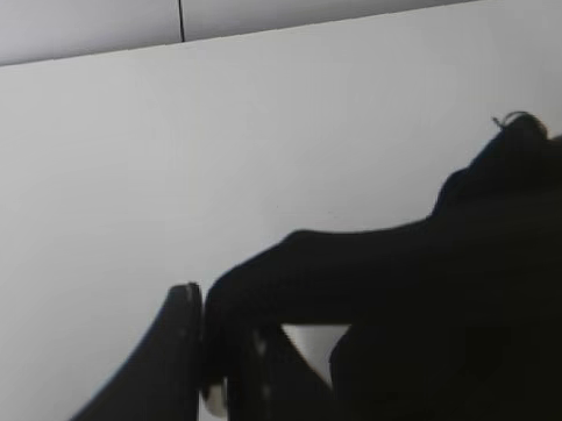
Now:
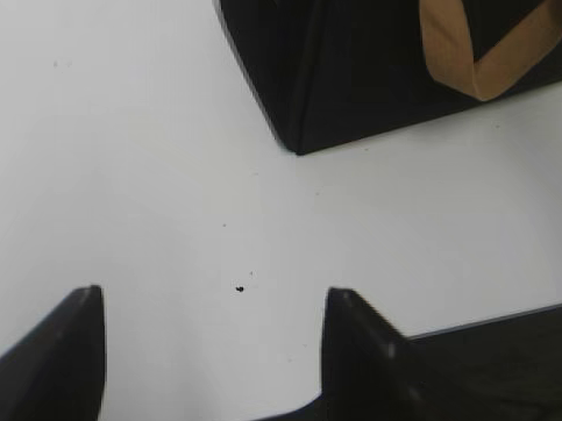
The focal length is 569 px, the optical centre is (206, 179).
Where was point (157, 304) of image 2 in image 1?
out of view
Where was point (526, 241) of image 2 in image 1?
out of view
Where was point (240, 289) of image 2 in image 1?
out of view
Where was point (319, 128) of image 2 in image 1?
out of view
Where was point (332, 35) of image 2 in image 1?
out of view
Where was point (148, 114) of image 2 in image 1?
out of view
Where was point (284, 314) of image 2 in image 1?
out of view
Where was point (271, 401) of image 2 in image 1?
out of view
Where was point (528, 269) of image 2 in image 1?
out of view
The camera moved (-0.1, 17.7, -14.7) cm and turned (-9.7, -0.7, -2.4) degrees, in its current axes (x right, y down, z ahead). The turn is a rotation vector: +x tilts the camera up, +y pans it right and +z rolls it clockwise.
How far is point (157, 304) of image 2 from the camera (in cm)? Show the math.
Same point in image 1: out of view, so can't triangulate
Depth by eye ≈ 32.4 cm
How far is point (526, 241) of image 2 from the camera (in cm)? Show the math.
Same point in image 1: out of view, so can't triangulate
Depth by eye ≈ 34.4 cm
